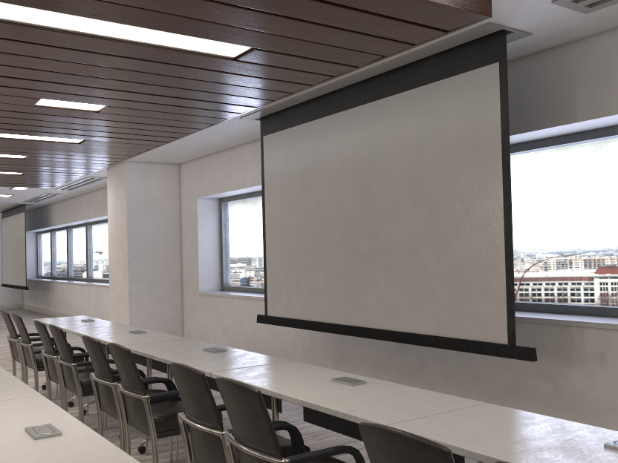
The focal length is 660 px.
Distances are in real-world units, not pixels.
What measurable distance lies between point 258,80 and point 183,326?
7121 millimetres

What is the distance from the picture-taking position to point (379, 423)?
8.40 feet

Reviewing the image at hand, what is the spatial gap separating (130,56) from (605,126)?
3.49 metres

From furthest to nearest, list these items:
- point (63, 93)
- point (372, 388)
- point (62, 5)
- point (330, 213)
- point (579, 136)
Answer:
point (330, 213) → point (579, 136) → point (63, 93) → point (372, 388) → point (62, 5)

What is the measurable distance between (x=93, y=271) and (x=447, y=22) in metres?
14.0

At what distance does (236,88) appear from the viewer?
158 inches

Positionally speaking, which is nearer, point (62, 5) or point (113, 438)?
point (62, 5)

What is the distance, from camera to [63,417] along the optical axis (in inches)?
109

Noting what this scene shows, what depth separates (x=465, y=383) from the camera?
5.59 meters

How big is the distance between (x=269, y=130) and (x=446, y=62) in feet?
8.30

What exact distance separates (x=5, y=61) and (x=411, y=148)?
3.01m

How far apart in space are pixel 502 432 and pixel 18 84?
316 centimetres

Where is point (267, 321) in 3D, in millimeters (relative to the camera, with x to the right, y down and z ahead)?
(-447, 962, 7002)

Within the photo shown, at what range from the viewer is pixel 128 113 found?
4622mm

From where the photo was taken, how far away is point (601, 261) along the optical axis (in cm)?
503

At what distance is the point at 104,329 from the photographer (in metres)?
6.19

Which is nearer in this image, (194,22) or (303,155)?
(194,22)

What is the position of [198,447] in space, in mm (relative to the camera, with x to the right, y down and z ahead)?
(-545, 1070, 3233)

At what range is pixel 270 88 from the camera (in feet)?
13.2

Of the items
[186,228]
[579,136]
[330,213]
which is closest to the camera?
[579,136]

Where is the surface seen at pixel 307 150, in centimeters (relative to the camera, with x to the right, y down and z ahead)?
(-2, -78, 641)

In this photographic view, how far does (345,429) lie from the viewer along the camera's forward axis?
3.63 m

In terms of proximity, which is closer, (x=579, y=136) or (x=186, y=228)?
(x=579, y=136)
